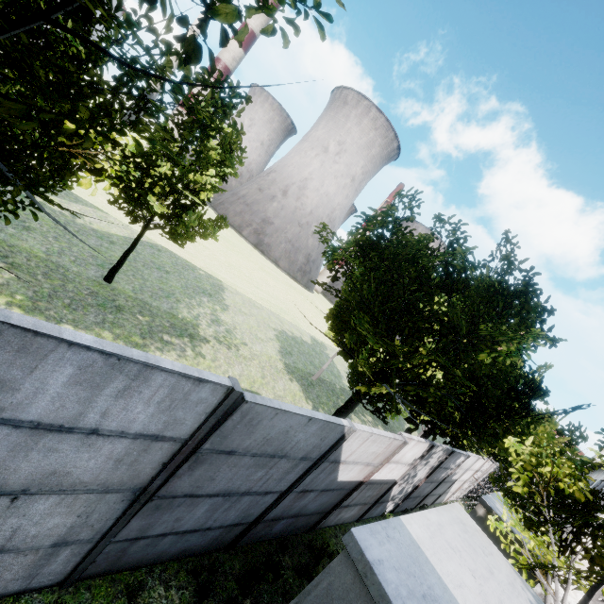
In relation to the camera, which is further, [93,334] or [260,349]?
[260,349]

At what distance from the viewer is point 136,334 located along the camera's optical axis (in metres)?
9.99

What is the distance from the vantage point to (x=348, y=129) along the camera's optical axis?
73.4 metres

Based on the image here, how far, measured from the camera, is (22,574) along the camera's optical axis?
3.61m

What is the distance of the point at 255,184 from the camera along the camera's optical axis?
7606 cm

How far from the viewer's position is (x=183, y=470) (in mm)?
3902

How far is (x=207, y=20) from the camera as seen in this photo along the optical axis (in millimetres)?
3521

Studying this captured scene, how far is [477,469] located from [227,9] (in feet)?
74.2

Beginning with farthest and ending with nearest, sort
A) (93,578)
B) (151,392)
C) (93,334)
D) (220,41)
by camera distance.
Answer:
(93,334) > (93,578) > (220,41) > (151,392)

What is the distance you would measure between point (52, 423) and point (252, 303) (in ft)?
73.4

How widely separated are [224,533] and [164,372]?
446 cm

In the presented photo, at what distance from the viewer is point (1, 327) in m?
2.16

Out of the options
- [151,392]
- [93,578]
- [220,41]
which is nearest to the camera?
[151,392]

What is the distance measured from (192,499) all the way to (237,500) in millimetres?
999

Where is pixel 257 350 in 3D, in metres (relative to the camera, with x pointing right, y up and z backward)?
(-2.50, -2.71, -16.81)

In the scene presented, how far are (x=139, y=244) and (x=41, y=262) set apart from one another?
7.94m

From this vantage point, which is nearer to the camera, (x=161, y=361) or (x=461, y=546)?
(x=161, y=361)

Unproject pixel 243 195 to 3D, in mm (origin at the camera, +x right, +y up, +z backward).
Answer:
(-14258, 26082, -74188)

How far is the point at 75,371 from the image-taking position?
8.53ft

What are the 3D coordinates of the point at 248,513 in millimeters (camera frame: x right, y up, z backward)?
(-1001, -3976, -5668)

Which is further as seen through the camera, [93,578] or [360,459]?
[360,459]

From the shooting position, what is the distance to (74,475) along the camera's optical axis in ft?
10.5

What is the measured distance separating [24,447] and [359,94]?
8719 cm
